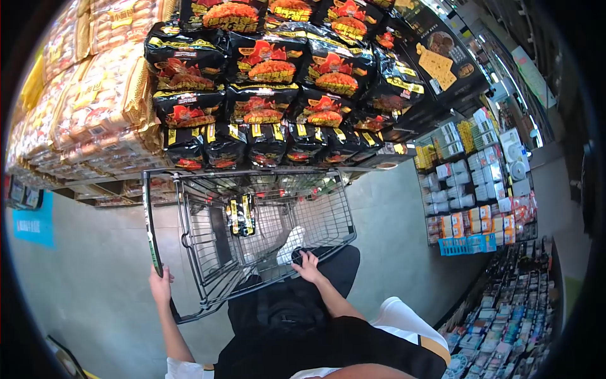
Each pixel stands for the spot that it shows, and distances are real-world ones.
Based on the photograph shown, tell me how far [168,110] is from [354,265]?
876 millimetres

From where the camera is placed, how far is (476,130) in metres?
1.37

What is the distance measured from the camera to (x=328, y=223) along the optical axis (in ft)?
3.68

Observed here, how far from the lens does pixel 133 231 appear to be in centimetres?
109.6

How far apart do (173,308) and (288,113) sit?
0.71 m

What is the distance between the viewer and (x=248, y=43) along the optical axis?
1.043 ft

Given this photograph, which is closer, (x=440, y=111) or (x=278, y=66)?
(x=278, y=66)

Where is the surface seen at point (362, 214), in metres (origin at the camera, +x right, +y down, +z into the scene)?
(0.637, 0.266, 1.930)

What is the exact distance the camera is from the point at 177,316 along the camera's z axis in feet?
1.33

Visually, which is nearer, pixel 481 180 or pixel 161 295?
pixel 161 295

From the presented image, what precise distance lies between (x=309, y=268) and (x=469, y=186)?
2344 mm

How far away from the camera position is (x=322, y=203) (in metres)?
1.17

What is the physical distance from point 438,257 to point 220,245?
2717 mm

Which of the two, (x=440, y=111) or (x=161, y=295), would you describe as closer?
(x=161, y=295)

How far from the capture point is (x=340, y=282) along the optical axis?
0.70 metres

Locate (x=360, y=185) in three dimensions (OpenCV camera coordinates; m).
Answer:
(0.634, -0.043, 1.995)

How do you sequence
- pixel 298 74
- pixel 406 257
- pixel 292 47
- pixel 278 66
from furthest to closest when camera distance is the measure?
pixel 406 257
pixel 298 74
pixel 278 66
pixel 292 47

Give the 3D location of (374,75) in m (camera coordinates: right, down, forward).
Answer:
(0.198, -0.303, 0.428)

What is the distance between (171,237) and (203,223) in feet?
0.97

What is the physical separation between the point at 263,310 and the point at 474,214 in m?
2.26

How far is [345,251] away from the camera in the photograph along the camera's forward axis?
82.8 cm

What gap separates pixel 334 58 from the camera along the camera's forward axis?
0.39 metres

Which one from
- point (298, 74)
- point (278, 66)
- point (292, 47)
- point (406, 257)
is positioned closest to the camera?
point (292, 47)
